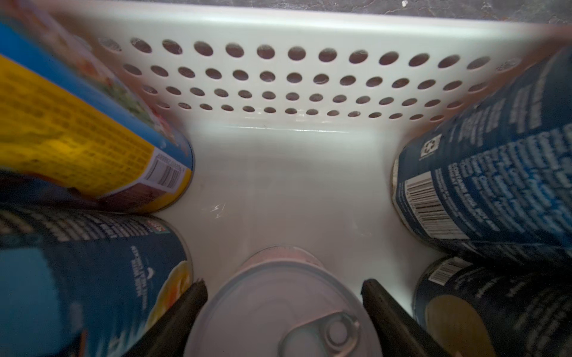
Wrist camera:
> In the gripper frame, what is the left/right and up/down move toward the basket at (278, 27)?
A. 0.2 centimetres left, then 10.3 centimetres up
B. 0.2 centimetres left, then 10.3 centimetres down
A.
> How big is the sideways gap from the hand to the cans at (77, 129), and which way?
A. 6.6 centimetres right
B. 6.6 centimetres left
B.
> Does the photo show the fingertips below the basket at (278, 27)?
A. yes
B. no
A.
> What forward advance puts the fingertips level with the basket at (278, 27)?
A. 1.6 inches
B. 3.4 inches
A.
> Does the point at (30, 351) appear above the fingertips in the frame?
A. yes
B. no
B.
